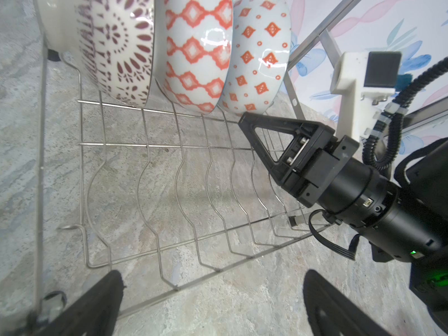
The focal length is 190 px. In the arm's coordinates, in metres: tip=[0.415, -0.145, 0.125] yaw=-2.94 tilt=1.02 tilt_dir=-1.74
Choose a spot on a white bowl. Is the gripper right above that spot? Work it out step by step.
White bowl: at (263, 33)
Where the gripper would land: (151, 277)
Error right in the image ≈ 0.033 m
Error up in the image ≈ 0.174 m
Image right, in the arm's axes = (cos(yaw), sin(yaw)) = (cos(-2.94), sin(-2.94)) = (-0.980, -0.200)
Image up, in the arm's axes = (-sin(yaw), cos(yaw)) = (0.200, -0.980)
Move = error right × image right + error up × image up = 0.033 × (-0.980, -0.200) + 0.174 × (0.200, -0.980) = (0.002, -0.177) m
New position = tip + move = (0.415, -0.145) + (0.002, -0.177) = (0.417, -0.322) m
Length of the move = √(0.002² + (-0.177)²) = 0.177 m
Lined up (within 0.02 m)? 0.177 ≥ 0.02, so no
